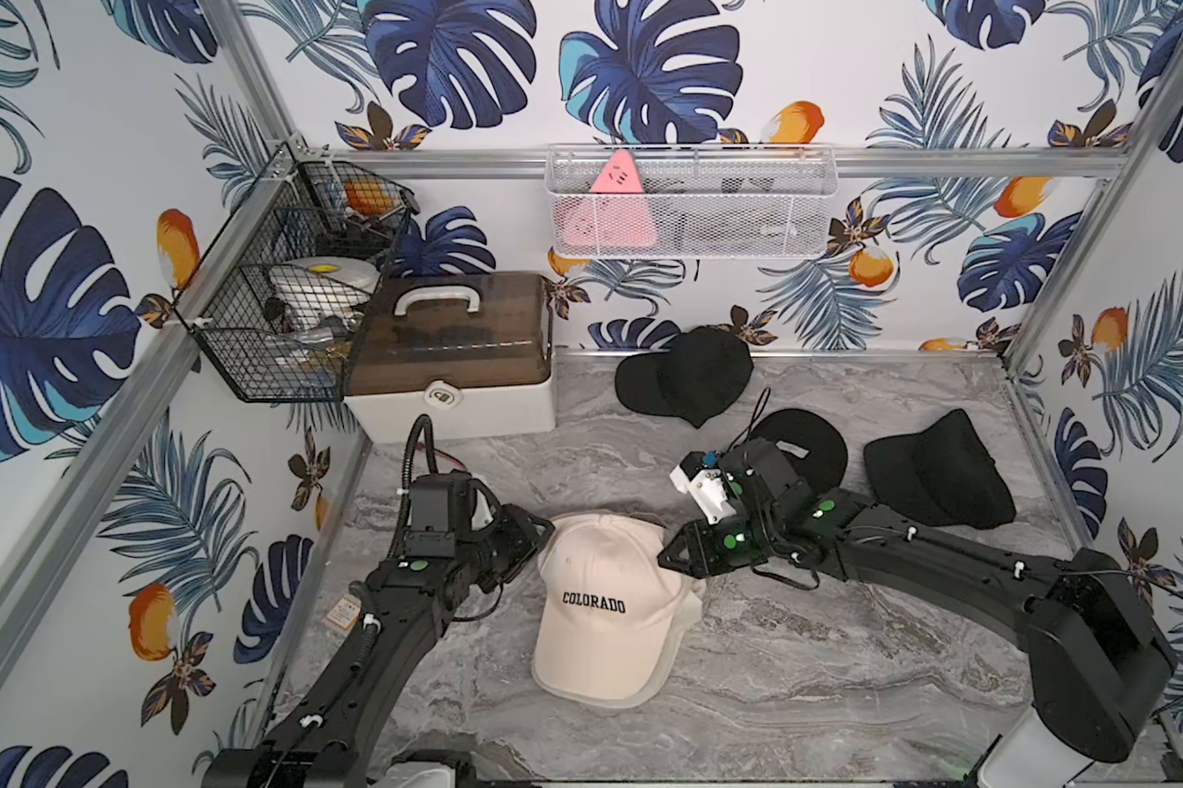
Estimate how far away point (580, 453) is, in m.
1.098
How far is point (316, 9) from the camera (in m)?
0.806
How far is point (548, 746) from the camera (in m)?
0.818
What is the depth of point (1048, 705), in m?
0.485
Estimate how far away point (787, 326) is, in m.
1.233
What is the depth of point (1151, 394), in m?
0.918
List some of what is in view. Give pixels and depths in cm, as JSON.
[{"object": "black cap at right", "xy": [945, 472], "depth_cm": 103.0}, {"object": "black wire basket", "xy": [283, 311], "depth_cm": 85.3}, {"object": "pink triangle card", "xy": [614, 214], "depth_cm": 90.5}, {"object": "white box brown lid", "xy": [437, 352], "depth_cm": 112.6}, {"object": "white bowl in basket", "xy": [333, 294], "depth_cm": 81.8}]
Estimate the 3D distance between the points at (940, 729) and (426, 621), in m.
0.646
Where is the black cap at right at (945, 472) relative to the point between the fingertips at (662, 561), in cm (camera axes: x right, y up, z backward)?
44.0, 9.8, -20.1
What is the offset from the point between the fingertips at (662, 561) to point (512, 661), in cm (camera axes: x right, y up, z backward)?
-20.3, -14.6, -5.4
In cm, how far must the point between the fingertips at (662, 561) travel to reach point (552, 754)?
27.1
